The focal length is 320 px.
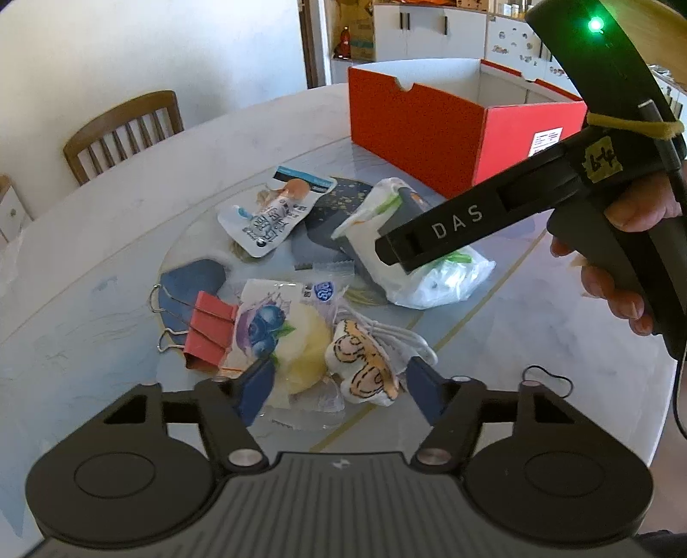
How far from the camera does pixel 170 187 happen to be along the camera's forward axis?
378 mm

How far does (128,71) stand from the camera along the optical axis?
752mm

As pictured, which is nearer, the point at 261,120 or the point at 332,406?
the point at 332,406

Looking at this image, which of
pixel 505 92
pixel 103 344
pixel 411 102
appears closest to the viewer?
pixel 103 344

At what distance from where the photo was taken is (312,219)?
0.998 ft

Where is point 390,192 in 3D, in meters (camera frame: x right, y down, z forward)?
(0.037, -0.067, 0.224)

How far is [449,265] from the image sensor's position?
197 millimetres

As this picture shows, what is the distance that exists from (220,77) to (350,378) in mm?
1306

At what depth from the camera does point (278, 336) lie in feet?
0.564

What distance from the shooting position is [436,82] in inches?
16.35

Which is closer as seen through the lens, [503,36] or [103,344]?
[103,344]

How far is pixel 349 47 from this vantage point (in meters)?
2.341

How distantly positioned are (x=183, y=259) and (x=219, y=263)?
0.139ft

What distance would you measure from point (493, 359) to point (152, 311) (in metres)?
0.271

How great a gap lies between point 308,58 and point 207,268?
10.950 ft

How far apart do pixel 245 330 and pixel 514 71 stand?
0.543 metres

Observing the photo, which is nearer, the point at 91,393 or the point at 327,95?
the point at 91,393

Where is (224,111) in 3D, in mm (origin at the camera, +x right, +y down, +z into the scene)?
(-474, -716, 1117)

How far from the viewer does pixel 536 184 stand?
10.0 cm

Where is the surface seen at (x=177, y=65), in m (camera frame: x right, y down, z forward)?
(-0.600, -0.815, 0.863)

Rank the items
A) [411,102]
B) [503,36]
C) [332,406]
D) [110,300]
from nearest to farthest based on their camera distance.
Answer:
[332,406] → [110,300] → [411,102] → [503,36]

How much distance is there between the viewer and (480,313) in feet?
0.725

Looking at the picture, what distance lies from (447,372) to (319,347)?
3.40 inches
